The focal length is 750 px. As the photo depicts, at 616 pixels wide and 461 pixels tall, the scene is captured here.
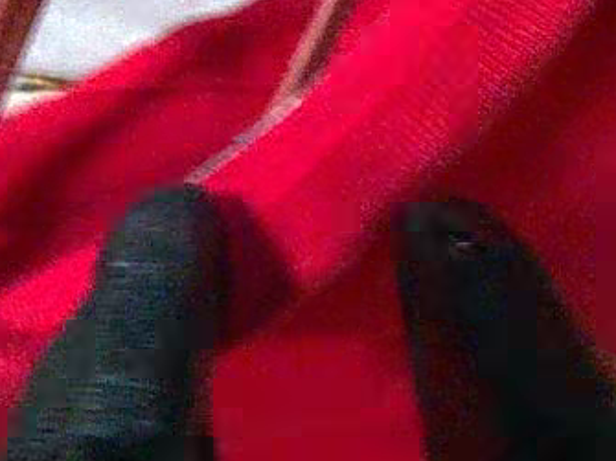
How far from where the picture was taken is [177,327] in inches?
2.92

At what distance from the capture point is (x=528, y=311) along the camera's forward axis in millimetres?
74

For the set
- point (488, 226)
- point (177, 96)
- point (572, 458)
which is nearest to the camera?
point (572, 458)

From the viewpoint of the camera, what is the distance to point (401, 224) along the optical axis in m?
0.098

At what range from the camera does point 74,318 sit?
77mm

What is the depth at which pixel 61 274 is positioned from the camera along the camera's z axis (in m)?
0.093

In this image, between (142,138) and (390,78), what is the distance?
66 millimetres

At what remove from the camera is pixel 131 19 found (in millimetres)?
597

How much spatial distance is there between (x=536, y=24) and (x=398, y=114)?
0.81 inches

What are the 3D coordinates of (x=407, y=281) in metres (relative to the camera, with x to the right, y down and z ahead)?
(0.012, 0.006, 0.096)

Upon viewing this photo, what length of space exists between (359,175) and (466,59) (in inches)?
0.77

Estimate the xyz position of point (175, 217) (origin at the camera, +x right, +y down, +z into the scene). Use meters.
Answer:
(-0.016, -0.002, 0.091)

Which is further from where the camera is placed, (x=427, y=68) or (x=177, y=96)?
(x=177, y=96)

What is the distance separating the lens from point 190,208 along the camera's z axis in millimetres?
93

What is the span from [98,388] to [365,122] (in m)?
0.049

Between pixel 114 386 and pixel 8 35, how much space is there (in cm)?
6.9

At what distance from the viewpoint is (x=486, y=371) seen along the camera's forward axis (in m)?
0.068

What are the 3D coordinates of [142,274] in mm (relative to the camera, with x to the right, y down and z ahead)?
(-18, 5, 79)

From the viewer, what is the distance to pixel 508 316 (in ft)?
0.240

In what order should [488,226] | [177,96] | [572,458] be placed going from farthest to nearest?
1. [177,96]
2. [488,226]
3. [572,458]

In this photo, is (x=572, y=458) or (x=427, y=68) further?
(x=427, y=68)

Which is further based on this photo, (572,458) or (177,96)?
(177,96)
